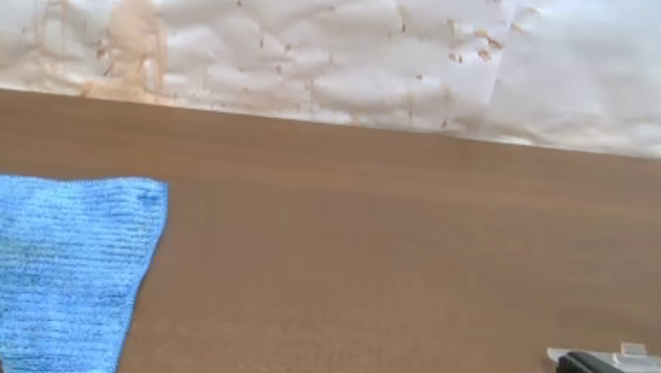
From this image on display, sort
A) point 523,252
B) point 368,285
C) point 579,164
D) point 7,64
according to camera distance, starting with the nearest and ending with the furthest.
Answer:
point 368,285 < point 523,252 < point 7,64 < point 579,164

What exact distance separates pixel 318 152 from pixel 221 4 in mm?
181

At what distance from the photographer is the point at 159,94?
0.596 meters

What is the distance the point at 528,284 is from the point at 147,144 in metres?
0.348

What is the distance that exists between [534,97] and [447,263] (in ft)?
0.976

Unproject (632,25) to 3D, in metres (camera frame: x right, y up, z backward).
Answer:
(0.317, 0.171, -0.627)

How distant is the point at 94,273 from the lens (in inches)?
13.64

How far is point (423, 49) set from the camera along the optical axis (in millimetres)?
608

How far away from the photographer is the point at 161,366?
29.9 cm

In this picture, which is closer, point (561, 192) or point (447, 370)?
point (447, 370)

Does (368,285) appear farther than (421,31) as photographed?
No

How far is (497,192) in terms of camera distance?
555 millimetres

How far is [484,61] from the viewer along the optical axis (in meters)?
0.623

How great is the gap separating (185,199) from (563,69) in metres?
0.439

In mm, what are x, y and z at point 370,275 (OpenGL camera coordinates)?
(27, -63, -407)

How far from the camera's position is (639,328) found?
41.2cm

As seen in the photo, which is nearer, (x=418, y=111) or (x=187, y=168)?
(x=187, y=168)

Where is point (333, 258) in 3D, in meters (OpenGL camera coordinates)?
(0.001, -0.053, -0.417)

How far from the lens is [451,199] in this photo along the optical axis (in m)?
0.528

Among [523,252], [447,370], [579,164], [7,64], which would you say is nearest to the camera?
[447,370]

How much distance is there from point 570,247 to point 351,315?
225 millimetres

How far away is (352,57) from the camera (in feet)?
1.977

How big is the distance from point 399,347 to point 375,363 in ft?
0.075
